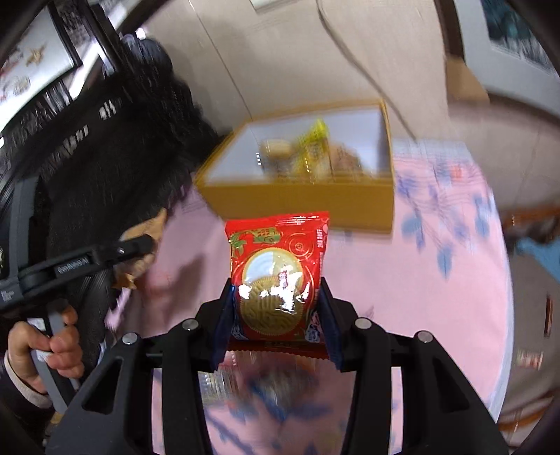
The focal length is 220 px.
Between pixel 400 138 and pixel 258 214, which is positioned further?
pixel 400 138

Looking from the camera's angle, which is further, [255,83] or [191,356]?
[255,83]

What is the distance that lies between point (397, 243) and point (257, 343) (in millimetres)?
263

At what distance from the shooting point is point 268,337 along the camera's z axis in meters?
0.10

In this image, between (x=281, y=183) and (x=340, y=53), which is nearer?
(x=281, y=183)

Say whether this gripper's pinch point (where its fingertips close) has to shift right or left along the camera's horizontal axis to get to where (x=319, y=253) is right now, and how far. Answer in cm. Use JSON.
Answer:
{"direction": "right", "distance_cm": 2.0}

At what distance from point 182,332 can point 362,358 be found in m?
0.06

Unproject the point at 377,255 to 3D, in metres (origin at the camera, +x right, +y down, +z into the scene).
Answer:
(0.144, 0.038, 0.286)

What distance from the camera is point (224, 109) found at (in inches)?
19.52

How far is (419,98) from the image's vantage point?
313 millimetres

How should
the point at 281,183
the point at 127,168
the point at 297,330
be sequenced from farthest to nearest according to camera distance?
the point at 127,168 > the point at 281,183 > the point at 297,330

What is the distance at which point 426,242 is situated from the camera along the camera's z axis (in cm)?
26.3

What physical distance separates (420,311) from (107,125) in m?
0.68

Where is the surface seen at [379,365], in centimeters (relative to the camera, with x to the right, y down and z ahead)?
(3.1, 4.2, 5.1)

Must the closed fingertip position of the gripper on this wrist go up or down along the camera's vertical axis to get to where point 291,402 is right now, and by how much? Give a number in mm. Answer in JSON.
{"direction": "down", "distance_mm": 179}

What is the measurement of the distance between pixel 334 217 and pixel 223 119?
1.407 ft

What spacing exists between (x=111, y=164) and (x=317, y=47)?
0.51 meters

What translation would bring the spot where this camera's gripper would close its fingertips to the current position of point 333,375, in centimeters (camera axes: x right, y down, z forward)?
(6.6, 14.0, 8.2)

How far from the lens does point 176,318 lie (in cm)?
34.1

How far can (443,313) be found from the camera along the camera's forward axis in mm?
197

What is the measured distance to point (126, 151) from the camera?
0.40 metres

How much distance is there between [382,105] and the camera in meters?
0.31

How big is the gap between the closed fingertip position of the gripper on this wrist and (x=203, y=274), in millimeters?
296

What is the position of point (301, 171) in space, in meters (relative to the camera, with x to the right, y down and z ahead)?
(0.049, -0.120, 0.435)

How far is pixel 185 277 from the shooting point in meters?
0.40

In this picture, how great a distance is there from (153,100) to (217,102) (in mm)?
172

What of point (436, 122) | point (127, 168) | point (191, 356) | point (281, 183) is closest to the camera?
point (191, 356)
